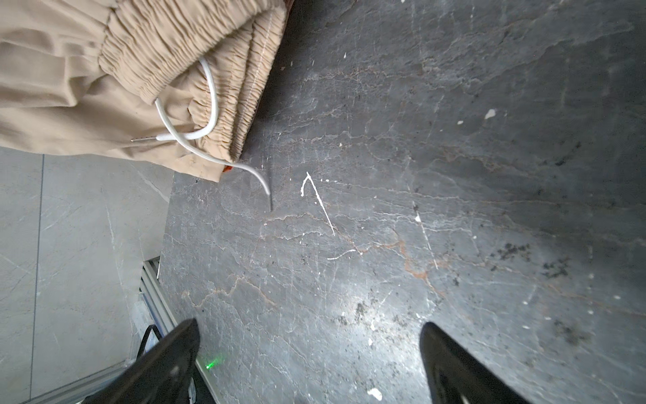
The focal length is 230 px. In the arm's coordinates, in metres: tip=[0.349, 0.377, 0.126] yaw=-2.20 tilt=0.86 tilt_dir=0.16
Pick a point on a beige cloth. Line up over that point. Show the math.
Beige cloth: pixel (93, 58)
Going straight down, the gripper lands at: (396, 279)
Error right in the picture ≈ -0.143 m
Error up in the picture ≈ 0.148 m
Picture right, in the arm's axes = (cos(yaw), sin(yaw)) = (cos(-2.20), sin(-2.20)) = (-0.589, -0.808)
Picture up, in the arm's axes = (-sin(yaw), cos(yaw)) = (0.808, -0.589)
Move = error right × picture right + error up × picture up = -0.143 × (-0.589, -0.808) + 0.148 × (0.808, -0.589) = (0.204, 0.028) m
Goal = tip + move = (0.349, 0.377) + (0.204, 0.028) = (0.553, 0.405) m
Distance to move = √(0.204² + 0.028²) = 0.206 m
Already lined up (within 0.02 m)? 0.206 ≥ 0.02, so no
